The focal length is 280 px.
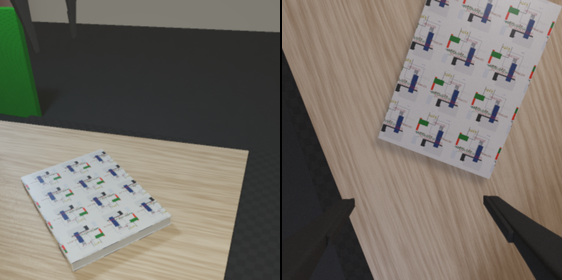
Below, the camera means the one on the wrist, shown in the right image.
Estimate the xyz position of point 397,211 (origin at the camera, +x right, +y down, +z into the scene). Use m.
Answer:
(-0.035, 0.102, 0.393)

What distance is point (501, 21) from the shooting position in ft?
1.124

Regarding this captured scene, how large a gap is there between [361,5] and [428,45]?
4.11 inches

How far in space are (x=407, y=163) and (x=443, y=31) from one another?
0.178m

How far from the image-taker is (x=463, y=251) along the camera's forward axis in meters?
0.400

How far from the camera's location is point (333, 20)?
14.15 inches

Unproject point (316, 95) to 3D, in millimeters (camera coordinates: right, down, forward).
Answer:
(-144, -61, 373)

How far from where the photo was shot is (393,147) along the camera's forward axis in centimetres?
38.1

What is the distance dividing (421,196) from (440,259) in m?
0.098

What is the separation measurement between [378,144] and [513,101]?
7.37 inches

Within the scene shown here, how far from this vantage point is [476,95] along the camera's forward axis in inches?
13.97

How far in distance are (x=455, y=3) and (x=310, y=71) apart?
0.207 meters

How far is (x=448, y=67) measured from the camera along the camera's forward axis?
35.1cm

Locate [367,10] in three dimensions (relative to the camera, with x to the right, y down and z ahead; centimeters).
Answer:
(-7.1, -16.8, 35.7)

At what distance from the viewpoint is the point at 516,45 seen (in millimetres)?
346

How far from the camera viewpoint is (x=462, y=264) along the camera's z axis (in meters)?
0.403

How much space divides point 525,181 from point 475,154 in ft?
0.275

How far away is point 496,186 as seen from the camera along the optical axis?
38.7 cm
